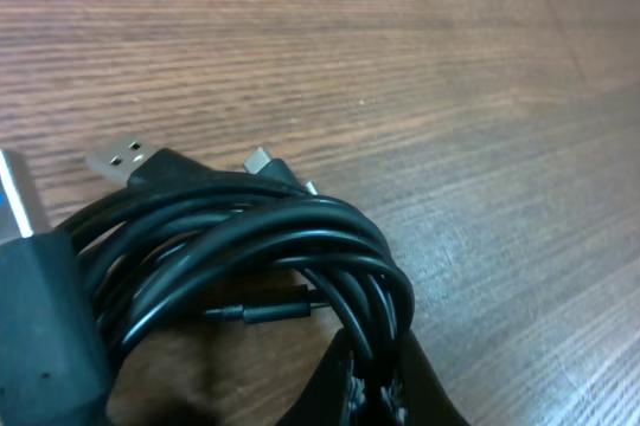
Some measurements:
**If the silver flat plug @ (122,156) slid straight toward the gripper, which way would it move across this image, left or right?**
right

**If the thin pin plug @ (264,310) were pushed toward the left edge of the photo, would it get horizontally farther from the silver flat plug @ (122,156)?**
no

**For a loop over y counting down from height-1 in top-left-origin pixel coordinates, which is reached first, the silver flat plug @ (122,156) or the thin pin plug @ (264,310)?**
the thin pin plug

